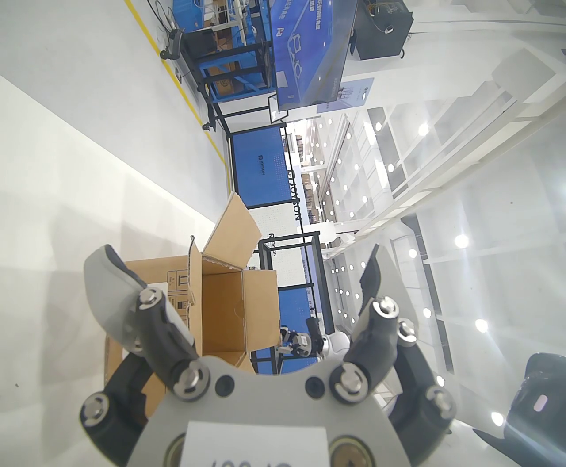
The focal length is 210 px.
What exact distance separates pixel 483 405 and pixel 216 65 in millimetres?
7581

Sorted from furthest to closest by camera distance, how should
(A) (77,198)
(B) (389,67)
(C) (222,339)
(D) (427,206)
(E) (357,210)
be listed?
(E) (357,210) → (D) (427,206) → (B) (389,67) → (C) (222,339) → (A) (77,198)

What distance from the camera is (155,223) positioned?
49.5 cm

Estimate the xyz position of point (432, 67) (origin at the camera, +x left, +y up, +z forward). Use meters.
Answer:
(-2.448, 2.569, 2.962)

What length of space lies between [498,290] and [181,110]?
19.350 ft

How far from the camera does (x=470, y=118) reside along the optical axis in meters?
3.625

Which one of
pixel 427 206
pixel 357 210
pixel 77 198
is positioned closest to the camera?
pixel 77 198

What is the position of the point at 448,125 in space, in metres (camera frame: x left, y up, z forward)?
(-3.524, 2.213, 3.961)

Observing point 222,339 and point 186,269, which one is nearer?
point 186,269

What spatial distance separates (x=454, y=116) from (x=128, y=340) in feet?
18.858

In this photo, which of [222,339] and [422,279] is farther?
[422,279]

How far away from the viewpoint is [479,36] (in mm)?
2940

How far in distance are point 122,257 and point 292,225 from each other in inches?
122.38

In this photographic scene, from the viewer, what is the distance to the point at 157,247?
19.27 inches

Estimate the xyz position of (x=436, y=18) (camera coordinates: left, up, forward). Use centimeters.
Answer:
(-248.5, 327.2, 277.1)

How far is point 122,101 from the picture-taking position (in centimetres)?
128.1

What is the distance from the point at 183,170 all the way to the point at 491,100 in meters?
5.119

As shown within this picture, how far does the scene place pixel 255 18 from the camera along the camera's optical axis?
2.173 m

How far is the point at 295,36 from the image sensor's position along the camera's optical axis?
6.785ft

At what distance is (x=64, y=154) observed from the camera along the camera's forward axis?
29.1 centimetres

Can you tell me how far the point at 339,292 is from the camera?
644.2 cm

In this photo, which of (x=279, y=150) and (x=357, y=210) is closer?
(x=279, y=150)

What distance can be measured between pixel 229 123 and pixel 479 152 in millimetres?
4623
